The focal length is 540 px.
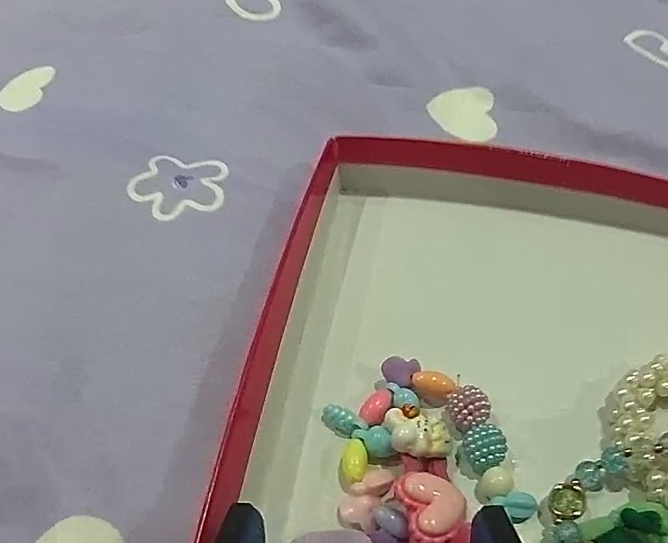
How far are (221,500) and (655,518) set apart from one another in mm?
122

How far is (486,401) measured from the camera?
0.523 ft

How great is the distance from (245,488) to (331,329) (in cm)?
6.3

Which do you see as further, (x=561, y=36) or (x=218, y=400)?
(x=561, y=36)

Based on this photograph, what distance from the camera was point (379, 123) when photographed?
0.254 metres

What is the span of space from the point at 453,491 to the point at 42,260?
174 millimetres

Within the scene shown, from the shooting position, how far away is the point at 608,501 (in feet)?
0.449

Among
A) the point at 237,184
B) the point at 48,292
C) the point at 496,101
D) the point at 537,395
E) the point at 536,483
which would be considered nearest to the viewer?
the point at 536,483

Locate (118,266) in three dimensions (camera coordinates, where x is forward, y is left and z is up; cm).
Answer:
(19.3, 8.1, 0.4)

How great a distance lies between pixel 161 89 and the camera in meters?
0.259

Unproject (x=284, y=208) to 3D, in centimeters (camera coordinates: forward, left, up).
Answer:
(21.3, 1.9, 2.5)

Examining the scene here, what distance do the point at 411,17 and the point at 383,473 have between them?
24.9 cm

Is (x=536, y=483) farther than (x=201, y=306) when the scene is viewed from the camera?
No

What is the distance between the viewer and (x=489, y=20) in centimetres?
28.6

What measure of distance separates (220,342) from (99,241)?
7.1 centimetres

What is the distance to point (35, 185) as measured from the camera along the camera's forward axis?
0.221 meters

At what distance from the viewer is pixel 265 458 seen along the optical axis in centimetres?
15.0

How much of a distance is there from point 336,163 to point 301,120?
0.040m

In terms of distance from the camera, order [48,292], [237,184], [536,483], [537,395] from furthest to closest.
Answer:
[237,184] > [48,292] > [537,395] > [536,483]

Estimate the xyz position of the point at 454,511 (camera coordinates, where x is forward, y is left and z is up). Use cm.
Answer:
(12.9, -3.2, -6.2)

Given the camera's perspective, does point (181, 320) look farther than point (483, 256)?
No

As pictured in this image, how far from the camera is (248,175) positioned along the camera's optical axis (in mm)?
224

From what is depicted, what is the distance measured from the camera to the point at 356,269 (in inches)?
7.96
